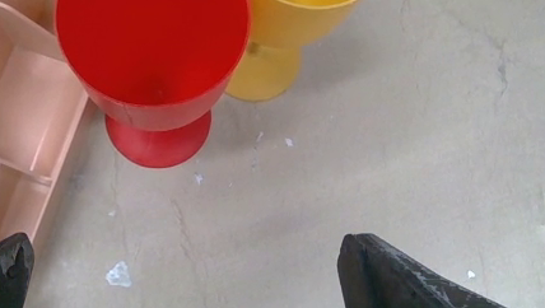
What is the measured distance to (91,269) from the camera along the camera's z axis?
14.02 inches

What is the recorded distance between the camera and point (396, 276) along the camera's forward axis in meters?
0.121

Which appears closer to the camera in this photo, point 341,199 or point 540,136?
point 341,199

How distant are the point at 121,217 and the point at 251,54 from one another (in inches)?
5.91

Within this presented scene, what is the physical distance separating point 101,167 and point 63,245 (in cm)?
5.8

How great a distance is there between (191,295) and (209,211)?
0.191 feet

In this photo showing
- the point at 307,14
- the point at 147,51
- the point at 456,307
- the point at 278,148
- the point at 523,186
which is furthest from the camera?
the point at 523,186

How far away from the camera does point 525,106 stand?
0.452 meters

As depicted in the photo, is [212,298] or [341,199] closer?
[212,298]

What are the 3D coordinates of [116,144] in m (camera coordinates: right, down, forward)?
(-0.109, -0.007, 0.373)

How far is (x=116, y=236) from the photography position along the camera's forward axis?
364 millimetres

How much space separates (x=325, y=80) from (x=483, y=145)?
5.24 inches

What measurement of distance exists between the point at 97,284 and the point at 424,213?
9.44 inches

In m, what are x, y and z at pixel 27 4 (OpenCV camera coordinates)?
(-0.162, -0.099, 0.347)

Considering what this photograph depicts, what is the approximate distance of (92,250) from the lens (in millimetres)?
359

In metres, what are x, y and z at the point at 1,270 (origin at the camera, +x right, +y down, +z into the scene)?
(-0.064, 0.028, 0.124)

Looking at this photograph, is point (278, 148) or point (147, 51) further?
point (278, 148)

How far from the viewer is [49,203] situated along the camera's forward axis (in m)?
0.321

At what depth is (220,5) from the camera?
10.11 inches

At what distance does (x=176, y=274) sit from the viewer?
368 mm

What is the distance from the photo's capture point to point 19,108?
341 millimetres

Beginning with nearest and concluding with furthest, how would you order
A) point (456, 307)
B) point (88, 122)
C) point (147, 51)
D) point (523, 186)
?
point (456, 307) < point (147, 51) < point (88, 122) < point (523, 186)

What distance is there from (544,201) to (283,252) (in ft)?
0.691
